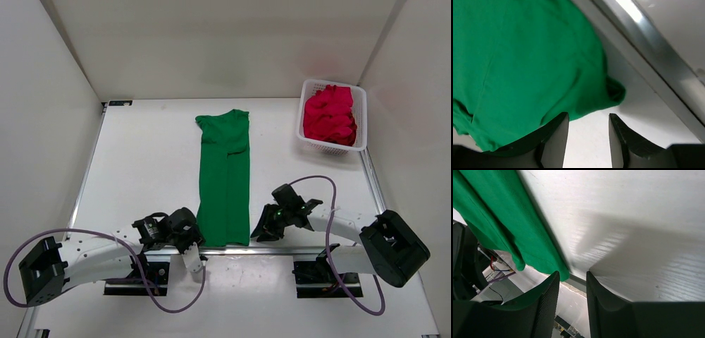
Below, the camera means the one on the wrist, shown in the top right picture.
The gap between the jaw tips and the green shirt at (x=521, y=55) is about 9.1 centimeters.
